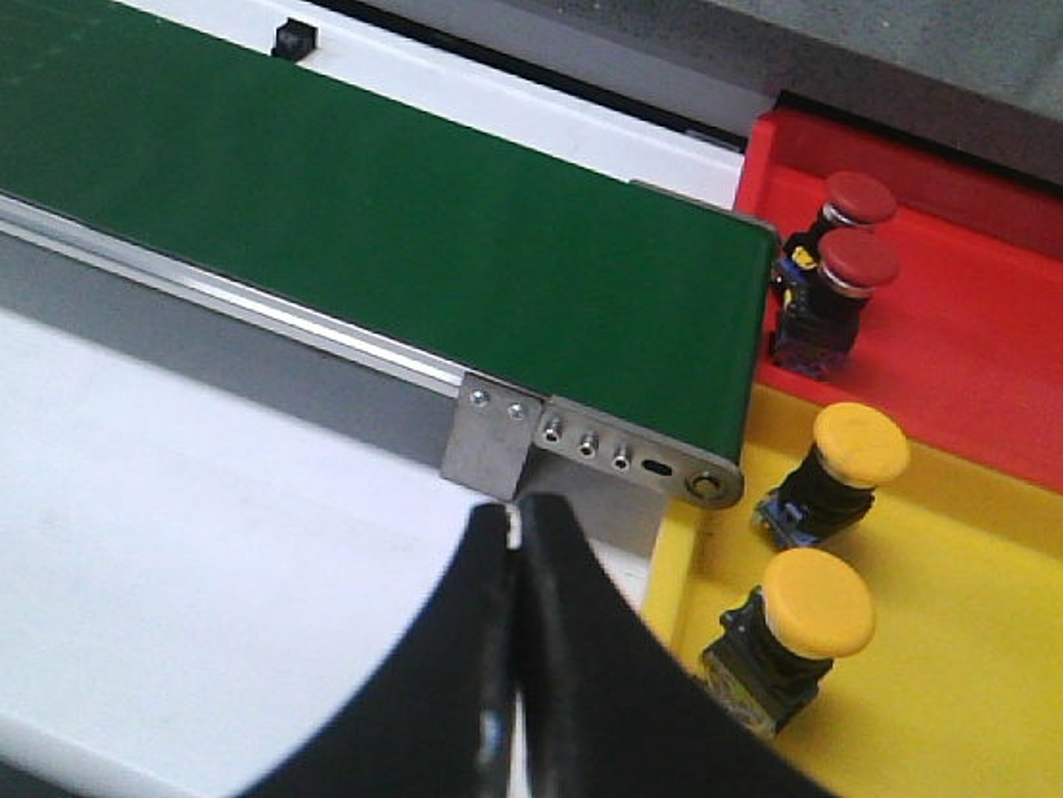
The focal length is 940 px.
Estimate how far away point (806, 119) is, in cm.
60.1
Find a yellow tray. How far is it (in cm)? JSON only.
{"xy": [992, 683], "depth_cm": 38.6}
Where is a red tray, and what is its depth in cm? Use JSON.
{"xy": [996, 348], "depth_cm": 53.5}
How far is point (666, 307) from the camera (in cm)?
40.6
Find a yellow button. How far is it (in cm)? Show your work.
Pixel: (818, 605)
Endpoints: (764, 604), (872, 604)
Size in the image = 872 - 764 = 108 px
Real size ≈ 3.6 cm
Depth = focal length × real size / size in the image = 940 × 3.6 / 108 = 31.3 cm
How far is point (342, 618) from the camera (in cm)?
35.7
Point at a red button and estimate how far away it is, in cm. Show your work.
Pixel: (860, 198)
Endpoints: (826, 180), (893, 214)
Size in the image = √((893 - 826)² + (214 - 180)²) = 75 px
Real size ≈ 3.6 cm
Depth = focal length × real size / size in the image = 940 × 3.6 / 75 = 45.1 cm
